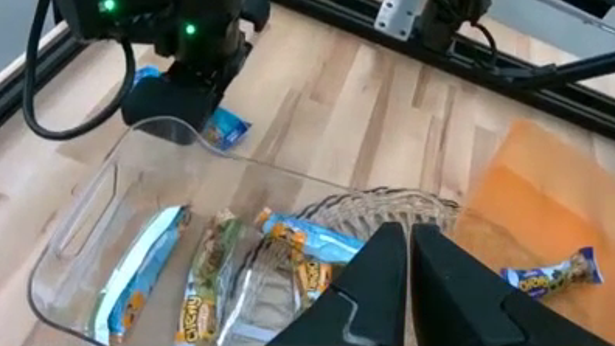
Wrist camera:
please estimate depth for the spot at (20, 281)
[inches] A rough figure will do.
16

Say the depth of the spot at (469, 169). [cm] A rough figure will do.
57

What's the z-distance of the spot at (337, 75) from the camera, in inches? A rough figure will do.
25

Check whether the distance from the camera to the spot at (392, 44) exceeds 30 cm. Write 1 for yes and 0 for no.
1

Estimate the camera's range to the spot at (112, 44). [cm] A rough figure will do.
57

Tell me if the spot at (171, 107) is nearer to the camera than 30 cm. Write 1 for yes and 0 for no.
0

